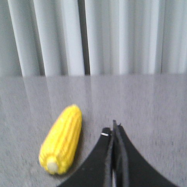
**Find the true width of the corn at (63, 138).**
roughly 2.1 inches

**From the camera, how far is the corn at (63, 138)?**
Depth: 11.6 inches.

